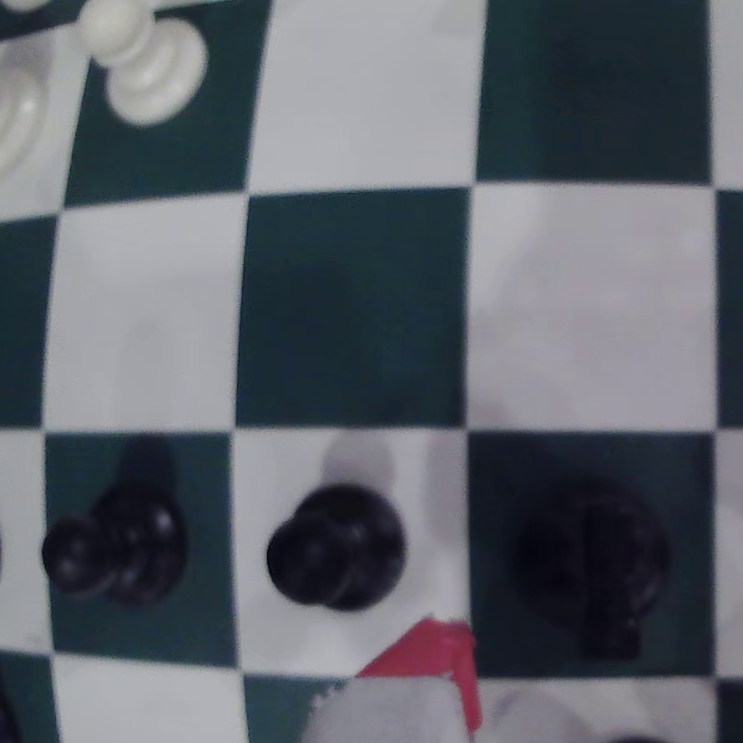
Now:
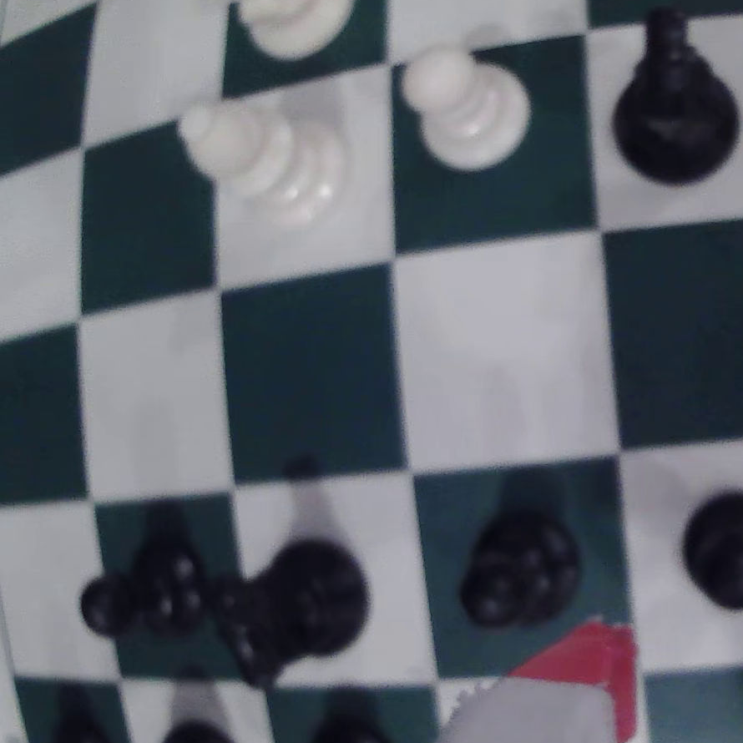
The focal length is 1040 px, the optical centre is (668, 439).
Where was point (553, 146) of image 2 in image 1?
[220, 106]
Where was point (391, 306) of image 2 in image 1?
[51, 261]
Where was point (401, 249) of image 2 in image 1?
[68, 202]
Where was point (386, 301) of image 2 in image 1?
[48, 255]
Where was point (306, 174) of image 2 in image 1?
[1, 120]
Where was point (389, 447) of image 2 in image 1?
[31, 404]
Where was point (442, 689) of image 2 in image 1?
[59, 668]
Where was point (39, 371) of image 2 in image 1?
out of view
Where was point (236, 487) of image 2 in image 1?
out of view
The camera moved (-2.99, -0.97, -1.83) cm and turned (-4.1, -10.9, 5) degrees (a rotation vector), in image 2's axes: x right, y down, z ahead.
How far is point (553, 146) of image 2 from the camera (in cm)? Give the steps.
Same point in image 1: (220, 106)
Lens distortion: too large to triangulate
Estimated depth ≈ 17.3 cm
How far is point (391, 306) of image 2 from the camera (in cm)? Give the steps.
Same point in image 1: (51, 261)
Lens distortion: too large to triangulate
Estimated depth ≈ 17.5 cm
